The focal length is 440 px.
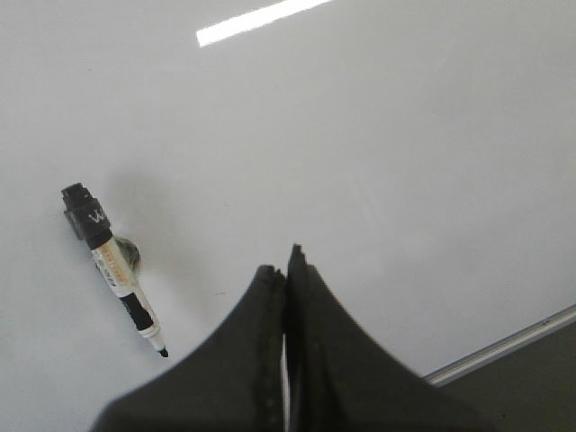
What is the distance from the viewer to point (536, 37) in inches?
13.54

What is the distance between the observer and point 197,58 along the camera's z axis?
299mm

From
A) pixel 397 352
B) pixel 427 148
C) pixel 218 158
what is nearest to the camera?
pixel 218 158

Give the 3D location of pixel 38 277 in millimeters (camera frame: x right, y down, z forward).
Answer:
(-174, 57, 309)

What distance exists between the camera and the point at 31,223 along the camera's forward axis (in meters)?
0.30

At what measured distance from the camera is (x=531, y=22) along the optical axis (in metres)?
0.34

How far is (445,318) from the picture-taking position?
387 mm

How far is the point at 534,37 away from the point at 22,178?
1.262ft

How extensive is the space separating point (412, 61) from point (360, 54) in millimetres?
41

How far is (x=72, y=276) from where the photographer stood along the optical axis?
0.31 meters

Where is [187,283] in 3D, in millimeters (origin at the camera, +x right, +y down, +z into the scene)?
(-76, 65, 333)

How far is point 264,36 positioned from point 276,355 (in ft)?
0.86

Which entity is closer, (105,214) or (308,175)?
(105,214)

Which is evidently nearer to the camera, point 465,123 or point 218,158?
point 218,158

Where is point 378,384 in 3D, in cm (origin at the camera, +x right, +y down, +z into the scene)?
(1.3, 2.8, 6.6)

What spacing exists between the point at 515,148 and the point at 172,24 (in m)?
0.28

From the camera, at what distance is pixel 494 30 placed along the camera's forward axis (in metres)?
0.34

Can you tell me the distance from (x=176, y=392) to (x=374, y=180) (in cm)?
30.0

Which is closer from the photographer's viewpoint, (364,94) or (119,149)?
(119,149)

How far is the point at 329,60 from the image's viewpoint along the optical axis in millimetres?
318

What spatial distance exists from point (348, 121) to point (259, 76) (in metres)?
0.07

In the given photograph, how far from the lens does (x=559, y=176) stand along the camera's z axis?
0.38 metres

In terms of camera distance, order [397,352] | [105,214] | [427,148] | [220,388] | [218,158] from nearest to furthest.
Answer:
[220,388] → [105,214] → [218,158] → [427,148] → [397,352]
